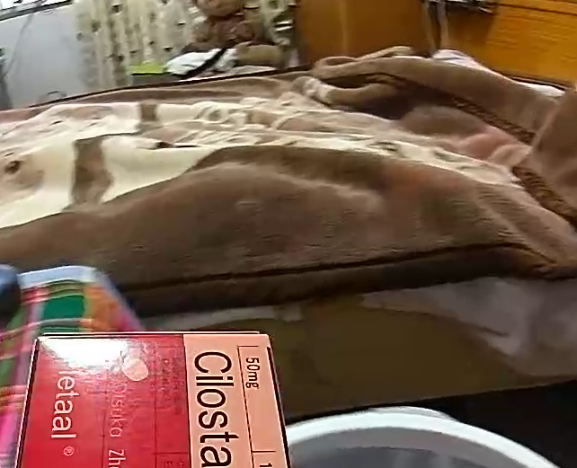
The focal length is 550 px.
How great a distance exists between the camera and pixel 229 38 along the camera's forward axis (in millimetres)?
2511

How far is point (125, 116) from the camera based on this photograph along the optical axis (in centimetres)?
143.8

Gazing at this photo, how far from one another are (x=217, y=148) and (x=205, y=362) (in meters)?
0.738

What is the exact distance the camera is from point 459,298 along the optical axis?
2.097 feet

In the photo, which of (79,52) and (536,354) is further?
(79,52)

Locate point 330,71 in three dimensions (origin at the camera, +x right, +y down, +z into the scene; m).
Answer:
(0.132, -0.454, 1.502)

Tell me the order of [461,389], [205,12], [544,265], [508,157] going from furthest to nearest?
[205,12]
[508,157]
[461,389]
[544,265]

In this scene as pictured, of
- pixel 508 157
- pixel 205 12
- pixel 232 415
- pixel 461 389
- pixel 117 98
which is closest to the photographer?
pixel 232 415

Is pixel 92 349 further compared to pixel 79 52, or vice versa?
pixel 79 52

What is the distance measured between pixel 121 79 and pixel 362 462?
2596 millimetres

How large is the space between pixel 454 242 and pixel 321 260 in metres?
0.158

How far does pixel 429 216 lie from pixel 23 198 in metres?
0.662

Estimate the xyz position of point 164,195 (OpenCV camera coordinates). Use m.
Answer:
(-0.151, -0.050, 0.677)

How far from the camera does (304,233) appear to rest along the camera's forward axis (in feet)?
2.122

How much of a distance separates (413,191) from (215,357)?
1.846 ft

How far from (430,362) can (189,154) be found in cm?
47.3

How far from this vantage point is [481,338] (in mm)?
649

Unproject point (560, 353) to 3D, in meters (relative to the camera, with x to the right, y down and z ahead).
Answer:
(0.340, 0.120, 0.612)

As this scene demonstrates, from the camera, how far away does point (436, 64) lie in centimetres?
122.8

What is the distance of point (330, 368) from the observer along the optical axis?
0.661 metres

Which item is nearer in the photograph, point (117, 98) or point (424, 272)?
point (424, 272)

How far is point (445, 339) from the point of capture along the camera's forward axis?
66.3cm

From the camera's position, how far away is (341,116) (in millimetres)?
1343
